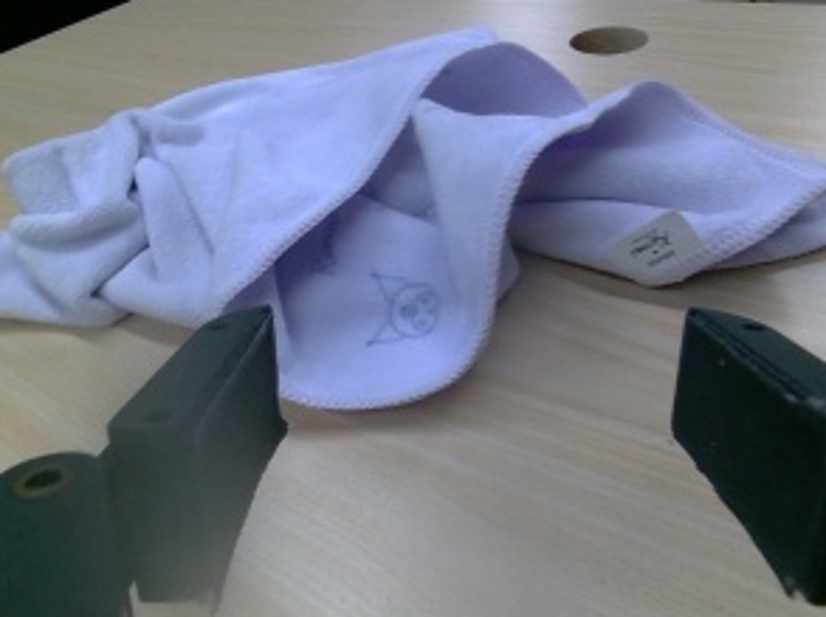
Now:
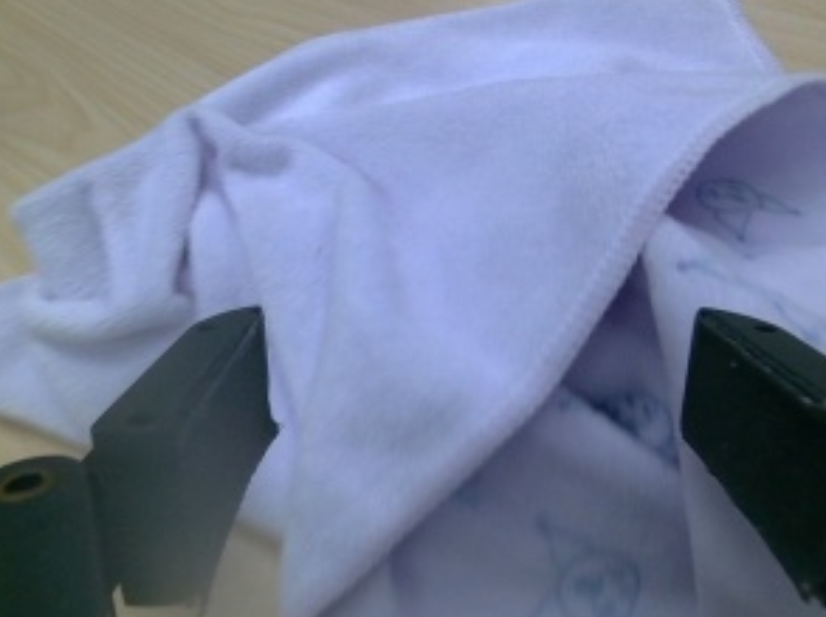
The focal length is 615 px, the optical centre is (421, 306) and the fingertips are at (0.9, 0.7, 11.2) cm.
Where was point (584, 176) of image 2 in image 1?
[383, 98]
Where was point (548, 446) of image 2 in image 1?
[372, 230]
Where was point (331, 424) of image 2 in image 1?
[238, 213]
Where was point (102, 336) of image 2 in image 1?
[76, 230]
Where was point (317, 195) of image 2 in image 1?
[223, 145]
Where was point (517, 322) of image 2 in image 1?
[351, 161]
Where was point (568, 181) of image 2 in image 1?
[375, 104]
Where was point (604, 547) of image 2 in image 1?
[414, 282]
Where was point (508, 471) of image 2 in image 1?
[350, 250]
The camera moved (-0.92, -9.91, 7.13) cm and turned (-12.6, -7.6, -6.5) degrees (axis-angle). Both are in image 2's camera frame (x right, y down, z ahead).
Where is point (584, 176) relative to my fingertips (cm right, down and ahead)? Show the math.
Match in image 1: (383, 98)
Lens distortion: small
Corrected for the turn = (383, 98) rotated by (12.6, 7.6, 6.5) degrees = (500, -67)
Disparity in y = -67 − 176 = -243 px
Pixels from centre = -67 − 306 = -373 px
Depth = (focal length × move down − pixels from centre × move ahead) ÷ disparity = (615 × (-9.91) − (-373) × 7.13) ÷ (-243) = (-6094.65 − (-2659.49)) ÷ (-243) = -3435.16 ÷ (-243) = 14.1 cm
Right of the camera = (x − centre x) × depth ÷ focal length = (584 − 421) × 14.1 ÷ 615 = 3.7 cm
Down from the camera = (y − centre y) × depth ÷ focal length = (176 − 306) × 14.1 ÷ 615 = -3.0 cm
From the fingertips = (right, down, depth) − fingertips = (3.7, -3.0, 14.1) − (0.9, 0.7, 11.2) = (2.8, -3.7, 2.9) cm
Would the fingertips close on that exact spot? no
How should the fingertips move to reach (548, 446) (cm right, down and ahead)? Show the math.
Match in image 1: (372, 230)
Lens distortion: small
Corrected for the turn = (372, 230) rotated by (12.6, 7.6, 6.5) degrees = (471, 86)
Disparity in y = 86 − 446 = -360 px
Pixels from centre = 86 − 306 = -220 px
Depth = (focal length × move down − pixels from centre × move ahead) ÷ disparity = (615 × (-9.91) − (-220) × 7.13) ÷ (-360) = (-6094.65 − (-1568.6)) ÷ (-360) = -4526.05 ÷ (-360) = 12.6 cm
Right of the camera = (x − centre x) × depth ÷ focal length = (548 − 421) × 12.6 ÷ 615 = 2.6 cm
Down from the camera = (y − centre y) × depth ÷ focal length = (446 − 306) × 12.6 ÷ 615 = 2.9 cm
From the fingertips = (right, down, depth) − fingertips = (2.6, 2.9, 12.6) − (0.9, 0.7, 11.2) = (1.7, 2.2, 1.4) cm
Would the fingertips close on that exact spot? no
